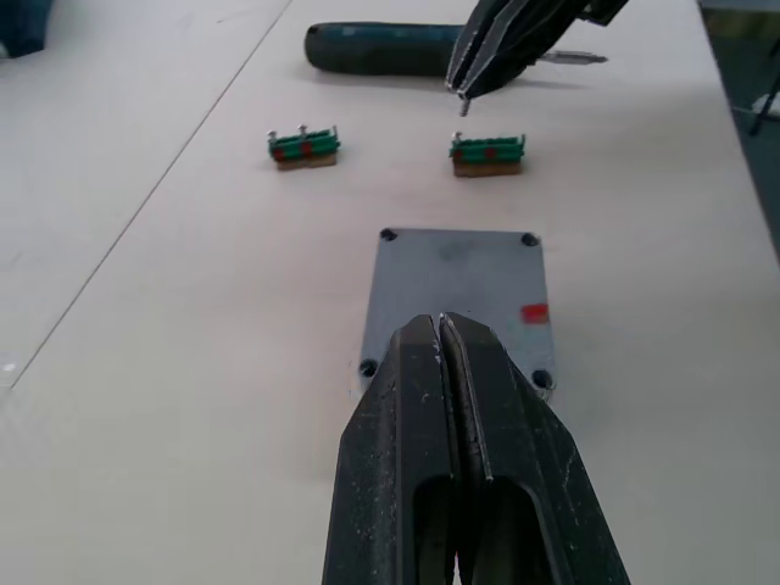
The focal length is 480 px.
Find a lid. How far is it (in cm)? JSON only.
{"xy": [457, 293], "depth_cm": 19.3}
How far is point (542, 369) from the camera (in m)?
0.175
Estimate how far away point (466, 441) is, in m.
0.061
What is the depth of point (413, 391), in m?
0.068
